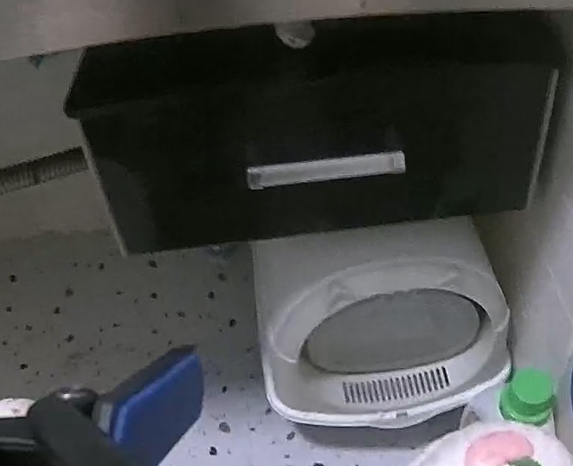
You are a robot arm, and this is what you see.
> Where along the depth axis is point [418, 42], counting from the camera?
~57.7 cm
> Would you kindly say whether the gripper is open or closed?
It appears to be open.
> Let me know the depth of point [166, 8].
~42.1 cm
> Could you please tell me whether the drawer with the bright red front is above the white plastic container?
It's above, but its front is black.
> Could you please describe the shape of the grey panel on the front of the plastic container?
Roughly oval.
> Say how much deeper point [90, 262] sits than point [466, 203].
~51.9 cm
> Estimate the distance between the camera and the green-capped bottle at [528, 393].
~66.4 cm
